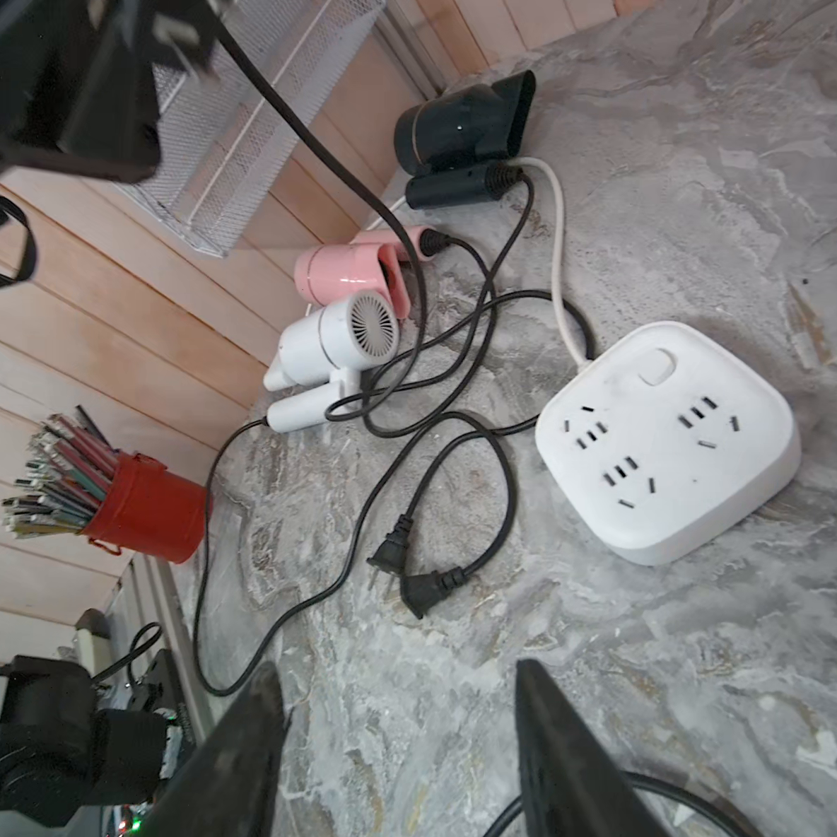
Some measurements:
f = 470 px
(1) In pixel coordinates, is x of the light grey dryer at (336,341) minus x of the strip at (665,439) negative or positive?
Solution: Negative
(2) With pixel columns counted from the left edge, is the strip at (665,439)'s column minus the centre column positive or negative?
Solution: Positive
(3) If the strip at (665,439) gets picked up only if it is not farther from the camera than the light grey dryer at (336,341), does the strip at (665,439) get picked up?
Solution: Yes
